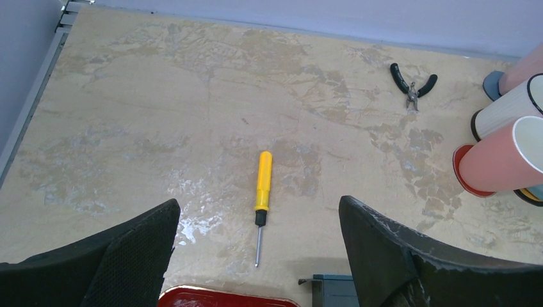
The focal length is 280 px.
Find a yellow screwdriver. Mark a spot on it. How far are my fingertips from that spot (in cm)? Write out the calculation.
Where the fingertips would meet: pixel (261, 202), depth: about 14.8 cm
Yellow screwdriver: pixel (264, 165), depth: about 36.5 cm
Forward = object depth - fingertip depth = 36.5 - 14.8 = 21.7 cm
Right of the fingertips: about -0.7 cm
Down from the fingertips: about -1.2 cm
Total distance = sqrt(forward^2 + right^2 + down^2) = sqrt(21.7^2 + (-0.7)^2 + (-1.2)^2) = 21.7 cm
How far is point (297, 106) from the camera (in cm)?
42.6
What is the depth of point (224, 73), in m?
0.432
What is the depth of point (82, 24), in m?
0.435
